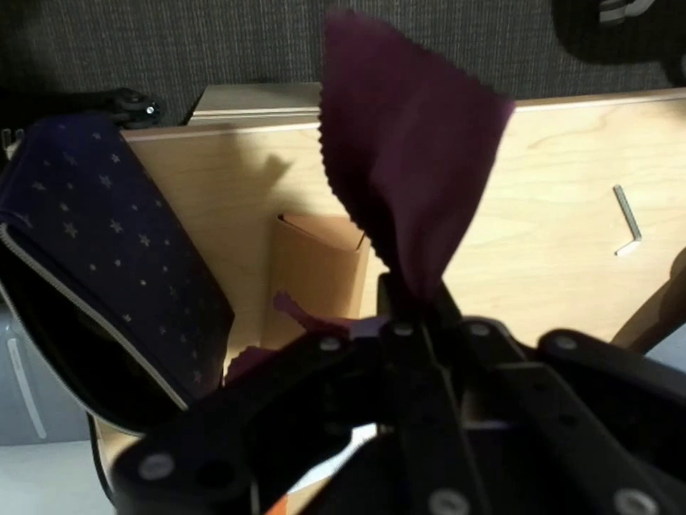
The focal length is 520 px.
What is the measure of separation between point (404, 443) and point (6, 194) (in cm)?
22.4

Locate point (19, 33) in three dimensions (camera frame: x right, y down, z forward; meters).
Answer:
(-0.598, -0.414, 0.948)

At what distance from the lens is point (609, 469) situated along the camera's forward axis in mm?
77

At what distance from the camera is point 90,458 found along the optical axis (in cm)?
111.0

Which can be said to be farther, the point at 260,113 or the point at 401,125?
the point at 260,113

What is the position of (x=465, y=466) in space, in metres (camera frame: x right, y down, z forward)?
(0.018, 0.030, 0.076)

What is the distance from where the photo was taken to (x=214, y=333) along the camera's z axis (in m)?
0.347

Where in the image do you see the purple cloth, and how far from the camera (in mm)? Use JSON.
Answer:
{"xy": [408, 146], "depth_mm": 138}

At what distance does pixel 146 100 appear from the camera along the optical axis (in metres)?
0.929

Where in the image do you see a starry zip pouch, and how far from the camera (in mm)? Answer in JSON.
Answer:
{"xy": [111, 229], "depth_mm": 276}

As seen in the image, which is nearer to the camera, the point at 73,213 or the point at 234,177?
the point at 73,213

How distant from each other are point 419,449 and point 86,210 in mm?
240

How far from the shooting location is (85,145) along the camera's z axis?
28.8 centimetres

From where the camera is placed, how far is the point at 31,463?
110.1 cm

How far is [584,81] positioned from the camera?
1.156 meters

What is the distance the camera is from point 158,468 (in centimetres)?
8.4

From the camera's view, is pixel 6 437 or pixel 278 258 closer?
pixel 278 258

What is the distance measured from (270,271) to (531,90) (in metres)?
0.961

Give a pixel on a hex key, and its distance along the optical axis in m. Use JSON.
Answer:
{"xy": [629, 217], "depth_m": 0.417}

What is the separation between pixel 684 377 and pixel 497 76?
1113 mm
